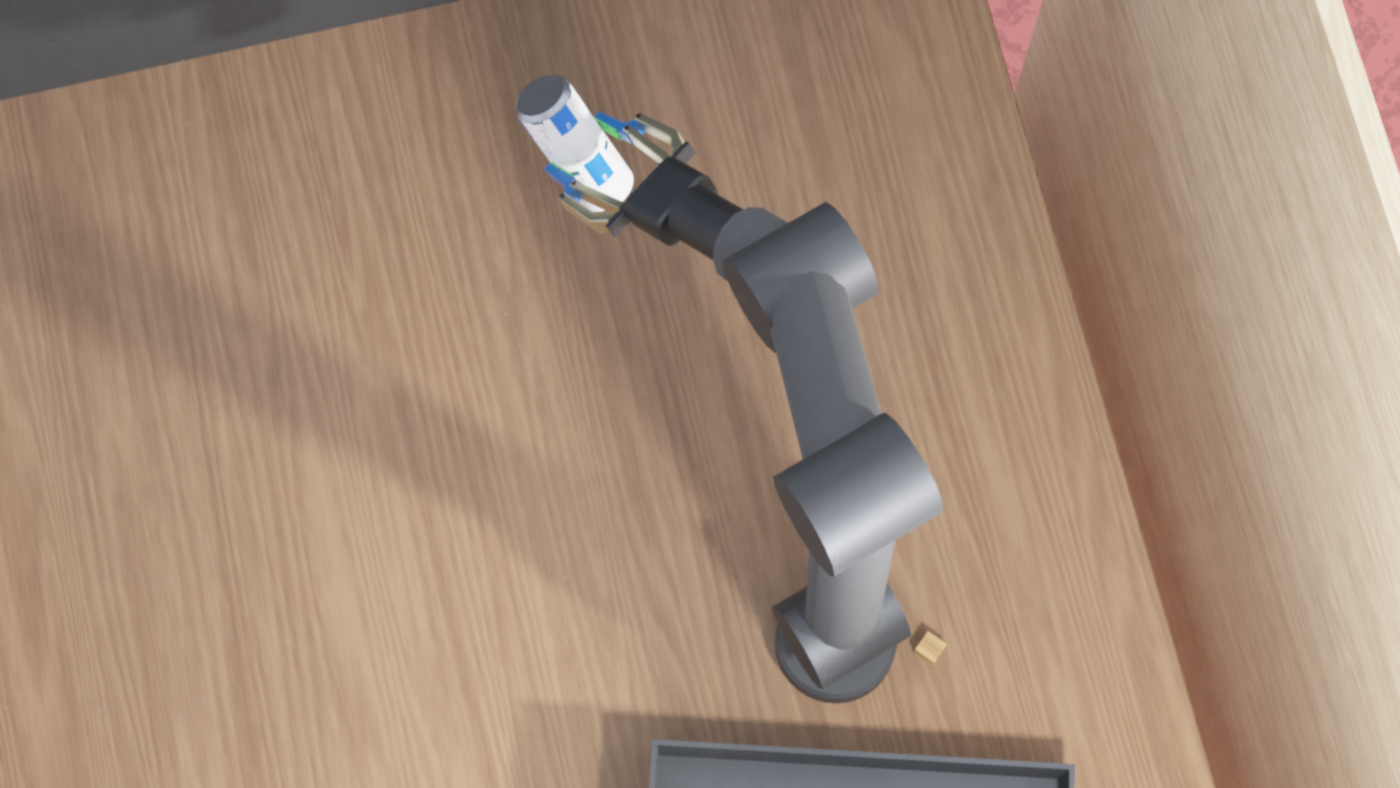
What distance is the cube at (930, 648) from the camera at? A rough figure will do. 2.3 m.
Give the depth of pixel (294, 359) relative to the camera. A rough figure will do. 2.4 m.
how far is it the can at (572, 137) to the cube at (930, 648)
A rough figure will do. 0.6 m.
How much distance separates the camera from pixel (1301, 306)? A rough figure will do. 2.2 m.
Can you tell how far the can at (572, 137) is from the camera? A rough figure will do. 2.1 m.
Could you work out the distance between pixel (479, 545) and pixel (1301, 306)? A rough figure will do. 0.8 m.
